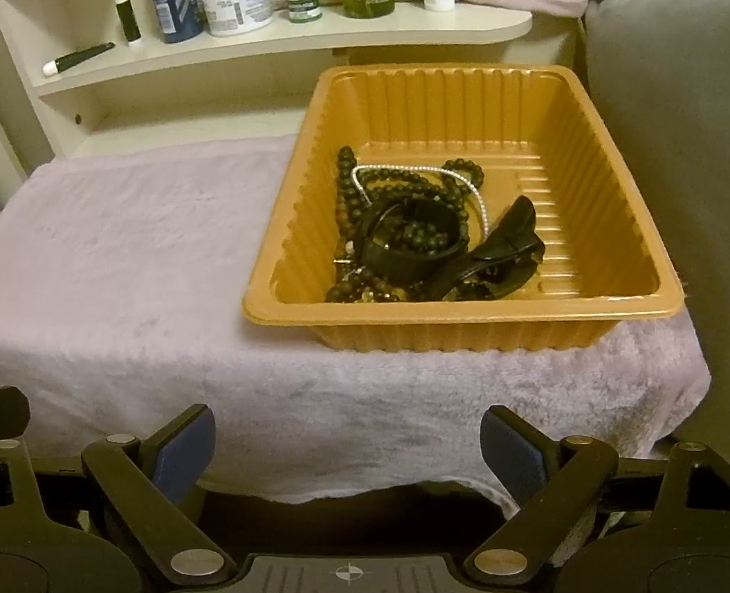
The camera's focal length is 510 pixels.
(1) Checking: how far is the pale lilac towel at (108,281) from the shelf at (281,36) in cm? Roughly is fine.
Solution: 24
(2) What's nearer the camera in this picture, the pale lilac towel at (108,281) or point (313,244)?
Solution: point (313,244)
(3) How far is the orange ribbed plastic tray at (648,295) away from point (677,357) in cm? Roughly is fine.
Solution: 8
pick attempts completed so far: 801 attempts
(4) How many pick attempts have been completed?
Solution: 801 attempts have been completed so far.
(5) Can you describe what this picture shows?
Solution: A gripper faces an orange ribbed plastic tray holding dark bead strings, a pale beaded strand and some black items, set on a pale pinkish cloth in front of a shelf with bottles and jars.
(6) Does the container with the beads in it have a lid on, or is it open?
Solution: It is open at the top, with no lid on.
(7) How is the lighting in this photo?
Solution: It is rather dim, with a warm indoor look.
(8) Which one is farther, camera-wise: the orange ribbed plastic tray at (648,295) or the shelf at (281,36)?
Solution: shelf
